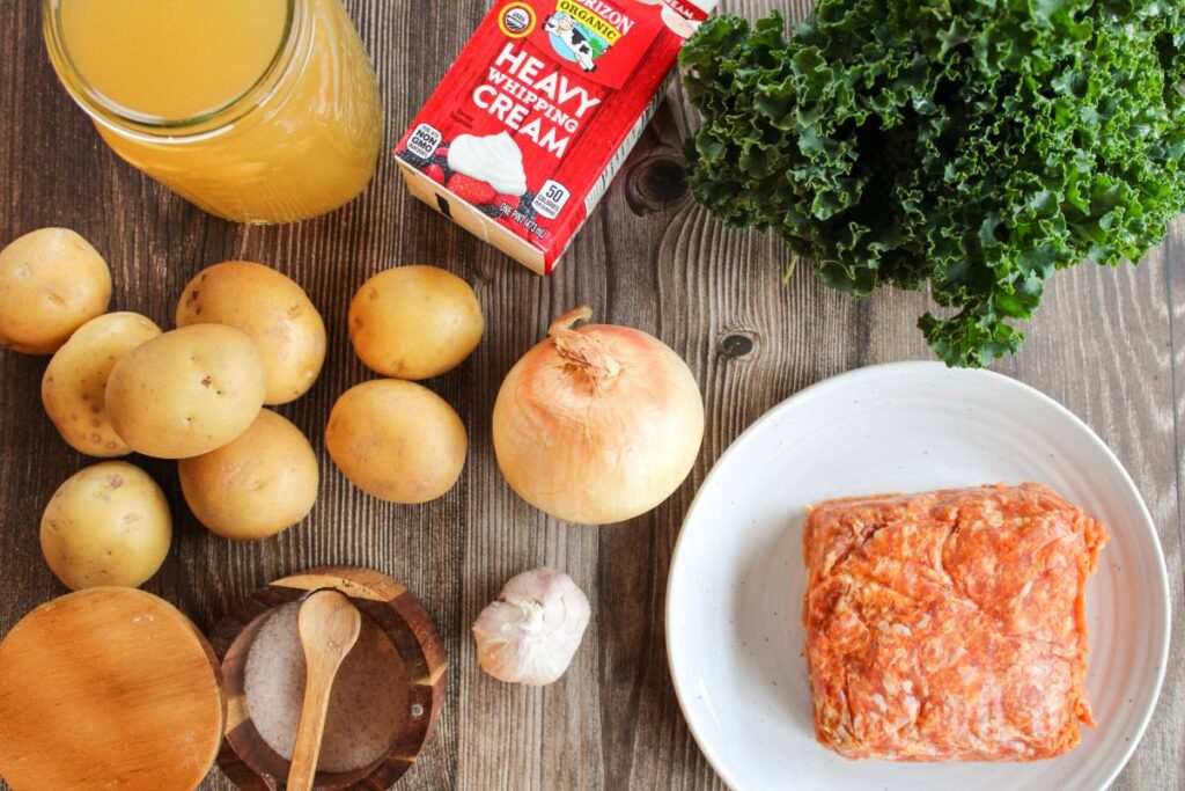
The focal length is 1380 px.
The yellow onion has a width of 87 mm.
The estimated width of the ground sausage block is 114 mm.
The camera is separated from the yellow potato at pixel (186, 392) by 520 mm.
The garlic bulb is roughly 54 mm across.
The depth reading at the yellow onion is 559 mm.
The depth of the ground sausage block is 563 mm.
